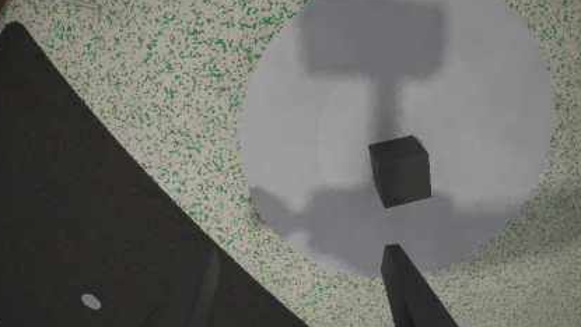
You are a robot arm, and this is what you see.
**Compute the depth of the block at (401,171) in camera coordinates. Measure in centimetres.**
18.7 centimetres

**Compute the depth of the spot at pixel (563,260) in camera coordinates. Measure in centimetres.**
26.8 centimetres

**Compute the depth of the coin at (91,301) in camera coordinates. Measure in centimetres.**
28.0 centimetres

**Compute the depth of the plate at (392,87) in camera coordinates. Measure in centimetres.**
19.6 centimetres

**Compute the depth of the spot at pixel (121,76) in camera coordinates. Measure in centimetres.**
19.5 centimetres

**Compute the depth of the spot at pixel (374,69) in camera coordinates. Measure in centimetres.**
19.1 centimetres

